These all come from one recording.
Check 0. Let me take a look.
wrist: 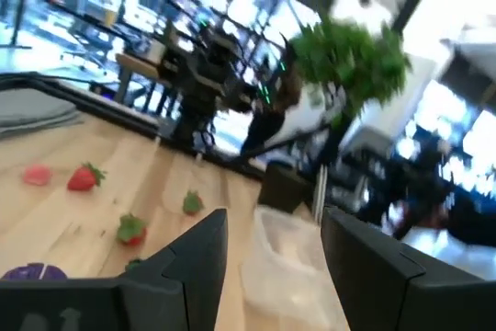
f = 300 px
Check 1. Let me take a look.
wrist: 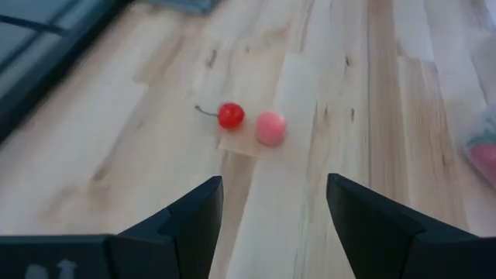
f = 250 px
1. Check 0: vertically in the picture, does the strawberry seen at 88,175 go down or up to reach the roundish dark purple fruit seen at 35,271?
Down.
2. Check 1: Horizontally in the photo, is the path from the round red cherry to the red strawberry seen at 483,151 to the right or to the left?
Right.
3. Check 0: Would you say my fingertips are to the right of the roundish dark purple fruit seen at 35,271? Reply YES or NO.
YES.
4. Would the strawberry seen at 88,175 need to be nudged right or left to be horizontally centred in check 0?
Right.
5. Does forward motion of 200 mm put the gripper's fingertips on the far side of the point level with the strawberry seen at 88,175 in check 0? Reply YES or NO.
NO.
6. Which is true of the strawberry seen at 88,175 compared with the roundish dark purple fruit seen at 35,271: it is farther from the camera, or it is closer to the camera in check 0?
Farther.
